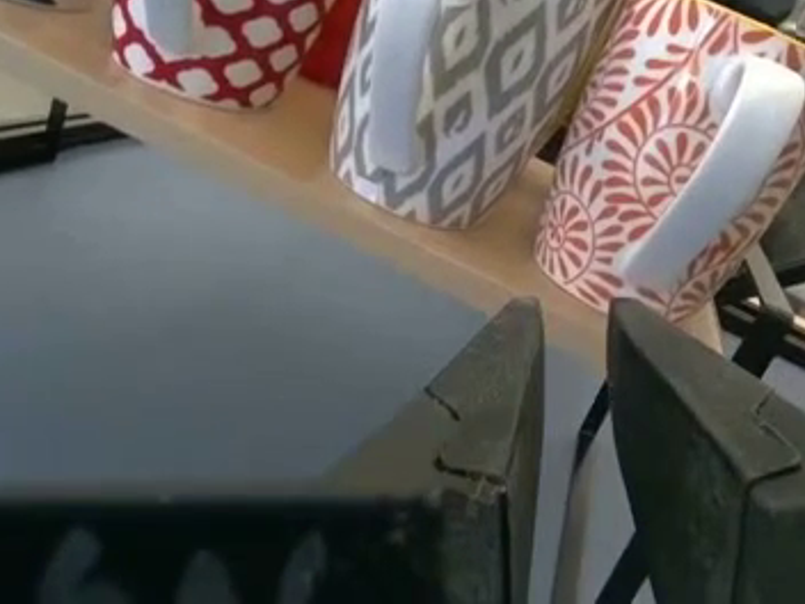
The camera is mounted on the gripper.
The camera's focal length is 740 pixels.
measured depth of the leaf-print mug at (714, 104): 220 millimeters.
